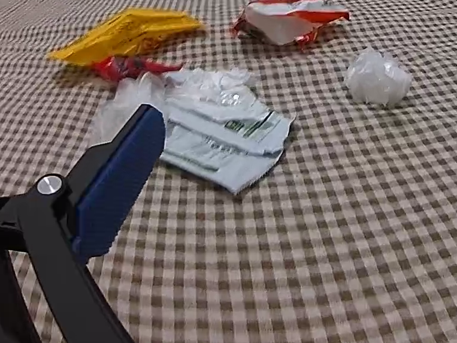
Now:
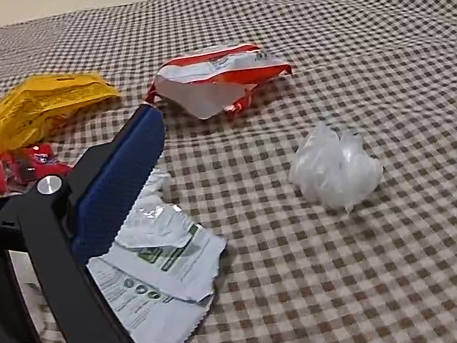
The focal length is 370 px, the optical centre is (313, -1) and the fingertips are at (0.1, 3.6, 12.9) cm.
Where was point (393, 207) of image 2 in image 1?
[417, 110]
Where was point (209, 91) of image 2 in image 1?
[285, 25]
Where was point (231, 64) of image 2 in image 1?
[304, 6]
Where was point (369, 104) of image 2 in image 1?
[406, 48]
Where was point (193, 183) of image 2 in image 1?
[268, 86]
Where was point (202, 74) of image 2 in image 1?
[281, 10]
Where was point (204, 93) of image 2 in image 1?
[281, 26]
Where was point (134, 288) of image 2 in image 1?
[219, 148]
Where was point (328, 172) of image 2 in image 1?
[372, 75]
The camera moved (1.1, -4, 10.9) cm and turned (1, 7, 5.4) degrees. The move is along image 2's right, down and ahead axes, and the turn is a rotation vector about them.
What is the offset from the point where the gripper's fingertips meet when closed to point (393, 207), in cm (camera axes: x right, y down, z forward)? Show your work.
In image 1: (417, 110)
Lens distortion: too large to triangulate
Depth: about 21.5 cm
Right of the camera: about 5.4 cm
Down from the camera: about 13.9 cm
From the fingertips = (right, down, depth) - fingertips = (5.4, 13.9, 21.5) - (0.1, 3.6, 12.9) = (5.3, 10.3, 8.6) cm
Between the fingers? no
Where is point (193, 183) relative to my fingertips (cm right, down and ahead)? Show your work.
In image 1: (268, 86)
Lens distortion: too large to triangulate
Depth: about 24.4 cm
Right of the camera: about -9.1 cm
Down from the camera: about 13.9 cm
From the fingertips = (right, down, depth) - fingertips = (-9.1, 13.9, 24.4) - (0.1, 3.6, 12.9) = (-9.2, 10.3, 11.5) cm
Between the fingers? no
